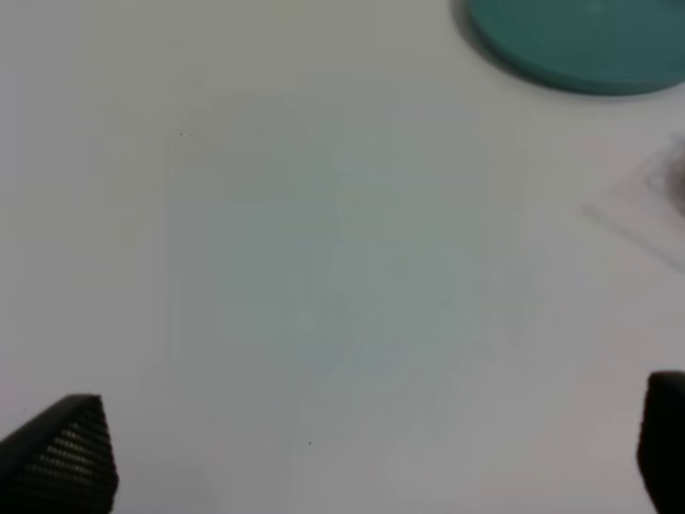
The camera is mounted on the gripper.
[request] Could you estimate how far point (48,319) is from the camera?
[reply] It's roughly 37.9 centimeters from the lens.
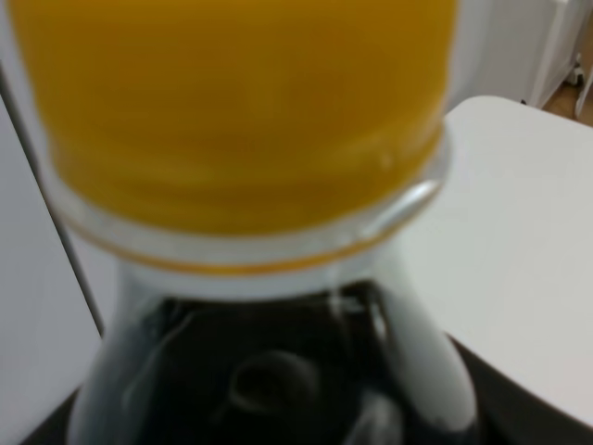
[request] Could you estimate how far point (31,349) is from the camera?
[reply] It's roughly 23.7 centimeters from the lens.
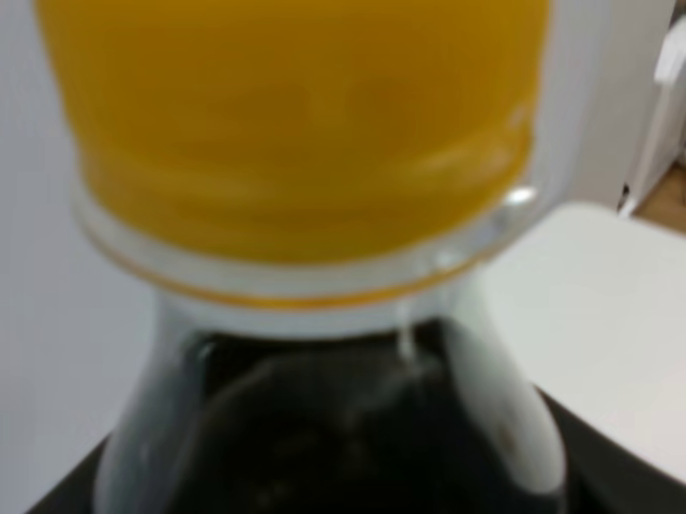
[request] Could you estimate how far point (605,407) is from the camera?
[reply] It's roughly 36.0 centimeters from the lens.
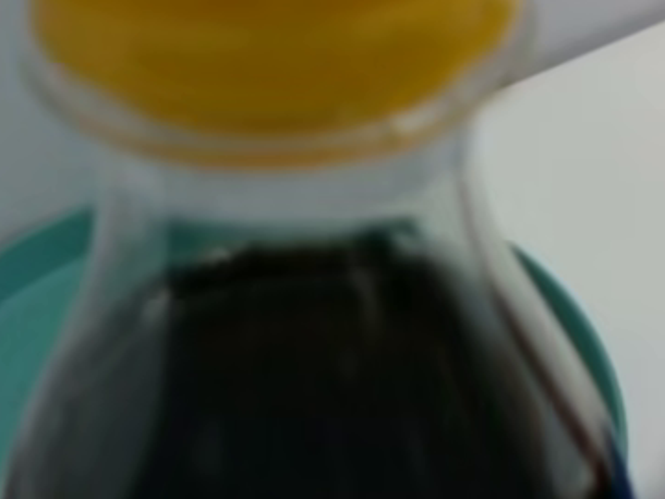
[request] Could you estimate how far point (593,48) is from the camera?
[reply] It's roughly 51.1 centimeters from the lens.
